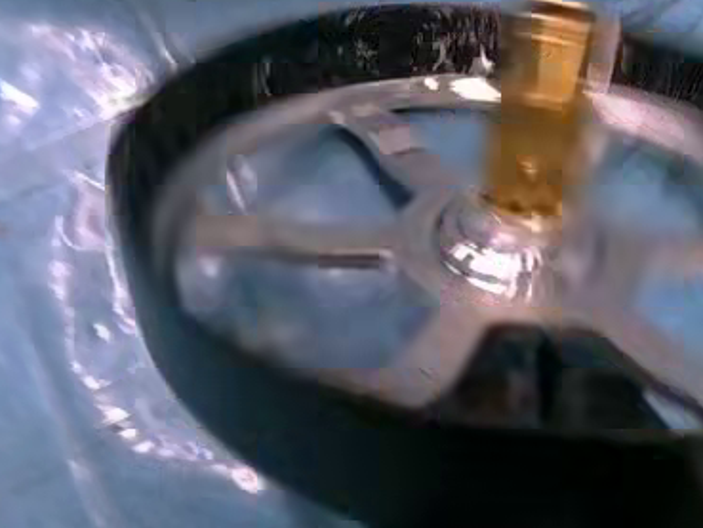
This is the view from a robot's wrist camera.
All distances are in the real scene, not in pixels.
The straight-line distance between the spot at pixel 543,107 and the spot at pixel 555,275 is 2 centimeters.
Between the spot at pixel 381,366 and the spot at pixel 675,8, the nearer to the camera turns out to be the spot at pixel 381,366.
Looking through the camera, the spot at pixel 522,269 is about 10 centimeters away.
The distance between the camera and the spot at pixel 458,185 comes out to 10 centimeters.
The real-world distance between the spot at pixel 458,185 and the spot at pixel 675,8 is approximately 6 centimeters.
